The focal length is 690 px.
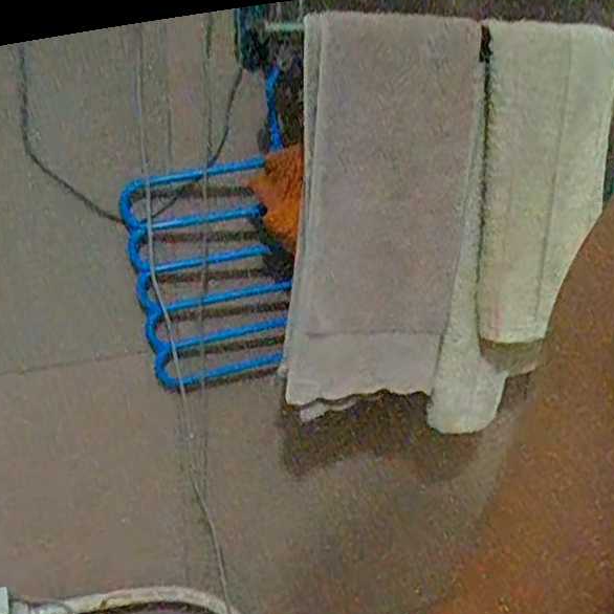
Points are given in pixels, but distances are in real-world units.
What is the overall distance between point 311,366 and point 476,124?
263mm

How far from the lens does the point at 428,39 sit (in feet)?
1.877

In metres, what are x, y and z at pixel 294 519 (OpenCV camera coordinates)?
(-0.015, 0.263, 0.855)

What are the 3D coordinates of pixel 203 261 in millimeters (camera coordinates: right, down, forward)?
(-100, -44, 668)

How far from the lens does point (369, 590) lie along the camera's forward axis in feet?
3.095

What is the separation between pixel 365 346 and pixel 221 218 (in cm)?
18.0

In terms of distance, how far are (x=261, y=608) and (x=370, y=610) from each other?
0.562 feet

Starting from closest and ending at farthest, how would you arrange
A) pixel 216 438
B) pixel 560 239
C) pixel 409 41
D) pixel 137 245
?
pixel 409 41, pixel 137 245, pixel 560 239, pixel 216 438

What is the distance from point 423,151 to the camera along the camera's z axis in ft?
2.003

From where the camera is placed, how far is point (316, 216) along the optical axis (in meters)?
0.574

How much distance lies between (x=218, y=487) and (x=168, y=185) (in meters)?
0.351

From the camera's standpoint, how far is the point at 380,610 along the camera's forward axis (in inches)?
37.53

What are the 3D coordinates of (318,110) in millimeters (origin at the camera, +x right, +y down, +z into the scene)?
(8, -151, 536)

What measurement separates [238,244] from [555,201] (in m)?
0.309

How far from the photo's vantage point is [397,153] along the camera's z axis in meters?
0.597

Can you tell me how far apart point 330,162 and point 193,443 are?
0.348 meters

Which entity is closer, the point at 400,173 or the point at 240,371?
the point at 400,173

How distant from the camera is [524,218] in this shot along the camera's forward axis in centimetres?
66.6

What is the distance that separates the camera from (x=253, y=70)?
2.073 ft

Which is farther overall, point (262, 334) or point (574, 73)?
point (262, 334)

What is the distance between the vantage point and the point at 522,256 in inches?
26.68

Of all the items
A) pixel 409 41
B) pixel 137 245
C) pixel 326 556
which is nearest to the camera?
pixel 409 41

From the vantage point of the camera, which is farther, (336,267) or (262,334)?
(262,334)
